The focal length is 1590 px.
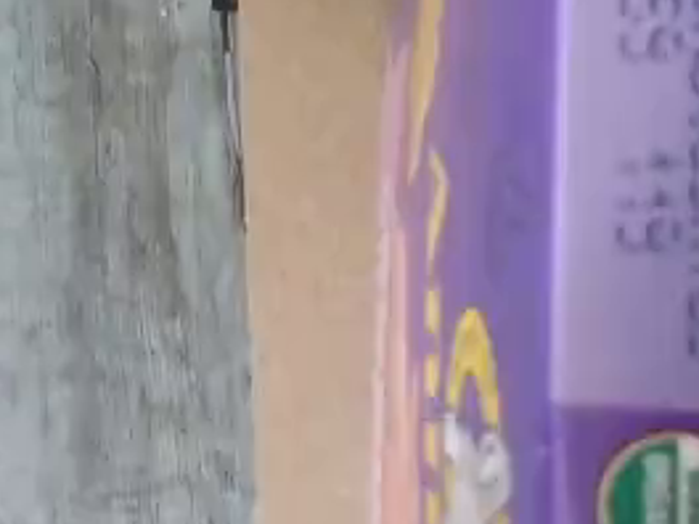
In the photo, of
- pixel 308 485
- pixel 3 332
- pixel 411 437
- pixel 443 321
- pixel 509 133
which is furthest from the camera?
pixel 3 332

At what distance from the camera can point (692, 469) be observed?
0.105m

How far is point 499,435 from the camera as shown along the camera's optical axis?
124 millimetres

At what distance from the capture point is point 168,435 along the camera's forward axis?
1.229ft

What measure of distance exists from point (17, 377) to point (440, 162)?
0.751 feet

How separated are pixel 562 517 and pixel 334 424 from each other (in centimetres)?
20.1

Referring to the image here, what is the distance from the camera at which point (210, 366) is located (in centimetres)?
37.6

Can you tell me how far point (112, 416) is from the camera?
374 millimetres

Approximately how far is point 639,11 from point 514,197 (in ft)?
0.065

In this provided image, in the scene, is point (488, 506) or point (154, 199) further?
point (154, 199)

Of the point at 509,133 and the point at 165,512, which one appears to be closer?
the point at 509,133

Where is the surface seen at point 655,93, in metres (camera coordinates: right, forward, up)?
(0.020, 0.105, 0.011)

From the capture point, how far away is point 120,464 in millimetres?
373

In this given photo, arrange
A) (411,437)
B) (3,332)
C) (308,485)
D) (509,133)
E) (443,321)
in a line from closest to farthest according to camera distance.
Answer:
1. (509,133)
2. (443,321)
3. (411,437)
4. (308,485)
5. (3,332)

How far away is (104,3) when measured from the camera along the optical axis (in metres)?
0.377

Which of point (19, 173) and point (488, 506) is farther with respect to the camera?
point (19, 173)

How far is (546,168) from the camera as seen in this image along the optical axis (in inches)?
4.25

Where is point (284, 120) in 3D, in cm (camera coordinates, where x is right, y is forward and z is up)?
(-1.2, 30.6, 2.7)

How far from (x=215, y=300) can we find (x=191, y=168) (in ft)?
0.105

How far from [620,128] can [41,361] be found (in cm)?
28.4

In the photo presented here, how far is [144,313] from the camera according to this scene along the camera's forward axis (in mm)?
375

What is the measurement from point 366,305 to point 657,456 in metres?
0.202

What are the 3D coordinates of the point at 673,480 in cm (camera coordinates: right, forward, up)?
(2.1, 10.5, -1.4)
